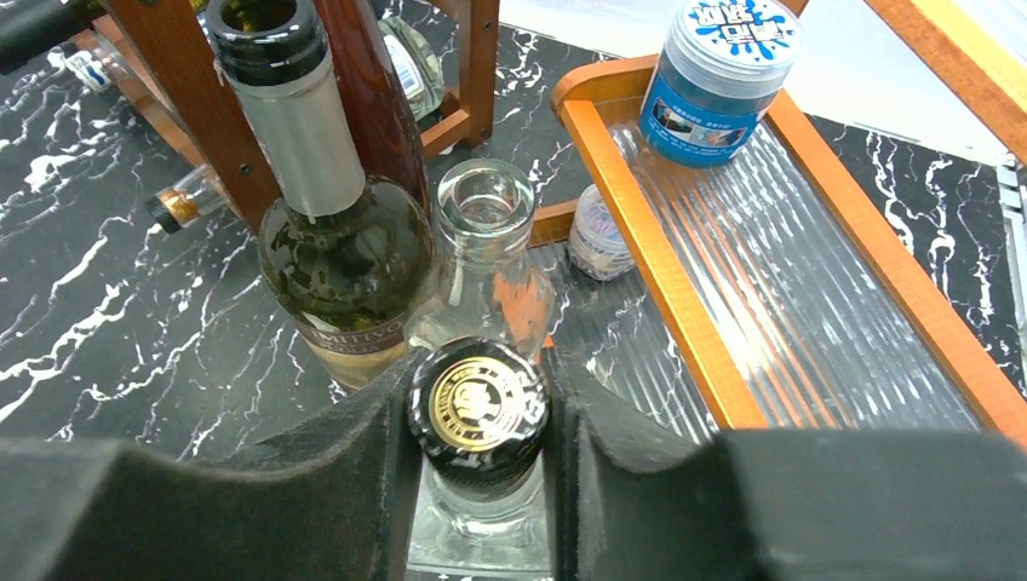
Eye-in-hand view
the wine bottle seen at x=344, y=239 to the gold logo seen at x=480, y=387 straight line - 11 centimetres.
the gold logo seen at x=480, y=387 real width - 2 centimetres.
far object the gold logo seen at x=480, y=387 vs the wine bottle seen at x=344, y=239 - The wine bottle.
